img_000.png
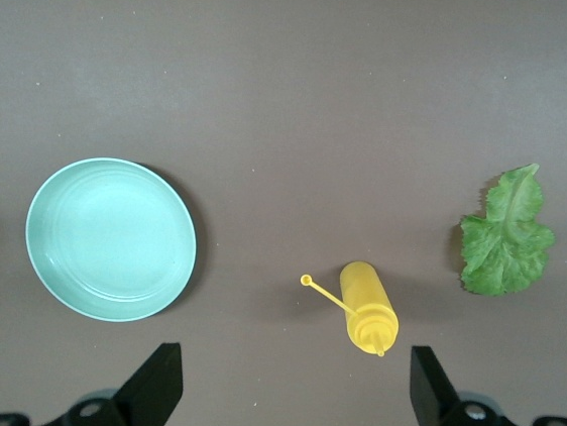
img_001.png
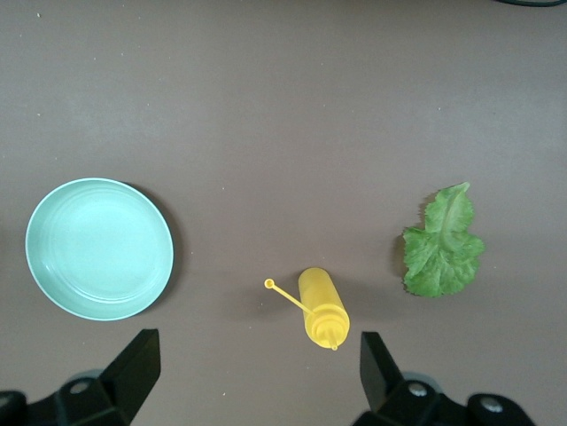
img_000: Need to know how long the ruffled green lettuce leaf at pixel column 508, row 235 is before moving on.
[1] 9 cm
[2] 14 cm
2

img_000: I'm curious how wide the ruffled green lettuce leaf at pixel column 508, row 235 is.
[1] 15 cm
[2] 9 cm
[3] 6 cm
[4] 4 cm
2

